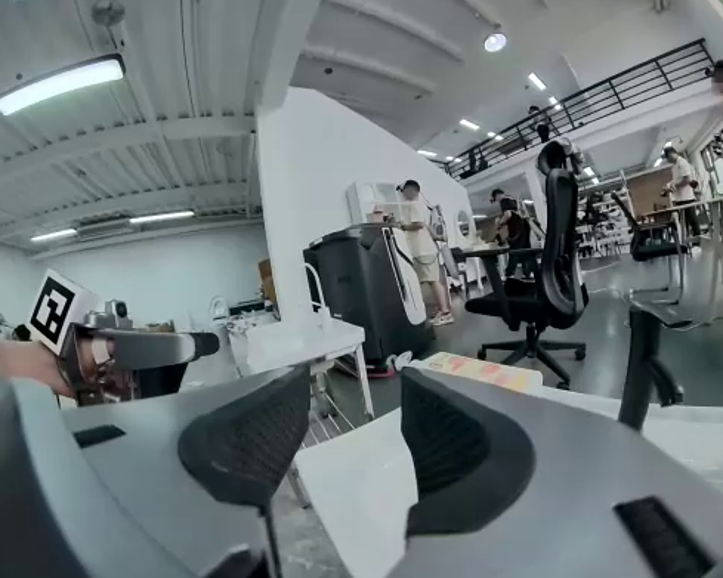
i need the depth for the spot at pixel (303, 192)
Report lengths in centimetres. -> 253.8 centimetres
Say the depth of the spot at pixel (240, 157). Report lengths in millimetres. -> 2592 millimetres
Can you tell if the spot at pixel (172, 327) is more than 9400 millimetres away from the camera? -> No
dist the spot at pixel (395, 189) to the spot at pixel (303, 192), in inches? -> 53.2 inches
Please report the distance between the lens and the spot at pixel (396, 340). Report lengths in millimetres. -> 1561 millimetres
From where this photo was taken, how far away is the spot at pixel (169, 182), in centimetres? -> 257.6 centimetres
